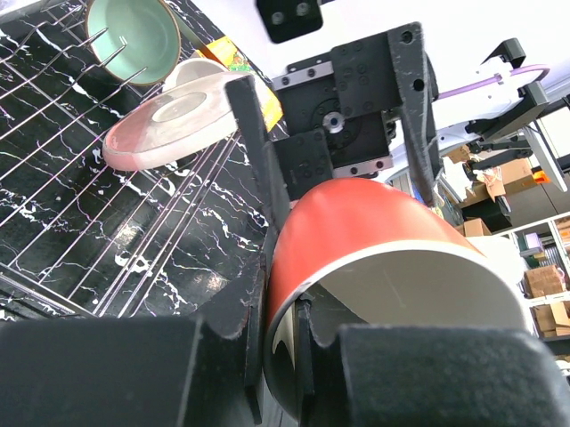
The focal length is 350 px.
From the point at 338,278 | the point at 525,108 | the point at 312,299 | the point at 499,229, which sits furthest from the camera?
the point at 499,229

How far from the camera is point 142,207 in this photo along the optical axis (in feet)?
1.525

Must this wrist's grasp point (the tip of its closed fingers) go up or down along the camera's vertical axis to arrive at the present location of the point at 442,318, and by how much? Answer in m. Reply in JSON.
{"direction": "down", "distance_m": 0.021}

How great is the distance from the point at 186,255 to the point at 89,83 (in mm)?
276

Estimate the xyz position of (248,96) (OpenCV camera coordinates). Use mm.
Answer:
(-26, -84, 243)

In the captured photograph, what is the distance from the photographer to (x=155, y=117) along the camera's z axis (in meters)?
0.414

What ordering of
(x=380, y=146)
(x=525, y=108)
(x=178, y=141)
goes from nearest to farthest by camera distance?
(x=380, y=146) < (x=178, y=141) < (x=525, y=108)

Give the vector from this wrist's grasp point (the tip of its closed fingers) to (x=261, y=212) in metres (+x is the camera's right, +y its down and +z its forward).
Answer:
(-0.043, -0.028, 0.481)

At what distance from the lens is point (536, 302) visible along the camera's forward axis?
283.7 centimetres

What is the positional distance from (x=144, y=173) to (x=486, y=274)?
0.467m

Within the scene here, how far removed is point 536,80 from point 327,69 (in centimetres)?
31.7

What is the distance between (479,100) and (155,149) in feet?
1.207

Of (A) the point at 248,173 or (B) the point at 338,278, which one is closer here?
(B) the point at 338,278

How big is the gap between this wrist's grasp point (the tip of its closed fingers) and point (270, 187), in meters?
0.078

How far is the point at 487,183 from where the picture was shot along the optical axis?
12.222 ft

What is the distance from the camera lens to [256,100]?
0.244 m

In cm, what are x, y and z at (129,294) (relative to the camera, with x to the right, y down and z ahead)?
(-18.7, 9.2, 41.2)

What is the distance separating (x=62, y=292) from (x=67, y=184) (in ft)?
0.419

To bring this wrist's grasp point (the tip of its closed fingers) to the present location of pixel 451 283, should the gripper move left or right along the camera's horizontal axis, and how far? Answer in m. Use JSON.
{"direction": "right", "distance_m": 0.064}

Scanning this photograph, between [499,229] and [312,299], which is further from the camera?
[499,229]

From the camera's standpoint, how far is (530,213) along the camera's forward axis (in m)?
3.605

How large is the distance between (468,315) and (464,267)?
1.9cm

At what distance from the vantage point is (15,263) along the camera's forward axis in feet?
1.128

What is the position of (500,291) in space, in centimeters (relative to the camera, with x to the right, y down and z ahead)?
(6.6, 2.3, 10.7)

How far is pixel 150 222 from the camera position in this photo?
1.531 ft

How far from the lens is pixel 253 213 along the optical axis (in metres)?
0.614

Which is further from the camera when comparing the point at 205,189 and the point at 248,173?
the point at 248,173
